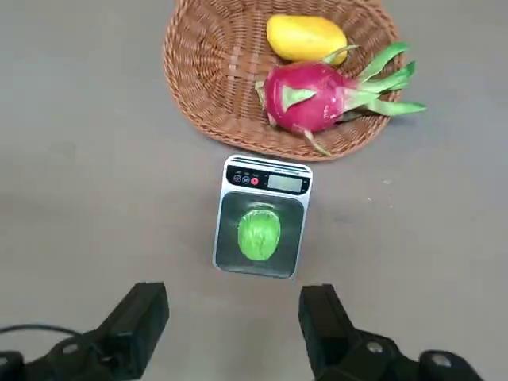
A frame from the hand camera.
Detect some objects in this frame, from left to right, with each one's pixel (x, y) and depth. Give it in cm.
1. brown wicker basket: [215, 51], 48.8 cm
2. green fruit: [259, 230], 44.5 cm
3. digital kitchen scale: [263, 204], 51.6 cm
4. yellow mango: [294, 38], 42.8 cm
5. pink dragon fruit: [307, 98], 38.7 cm

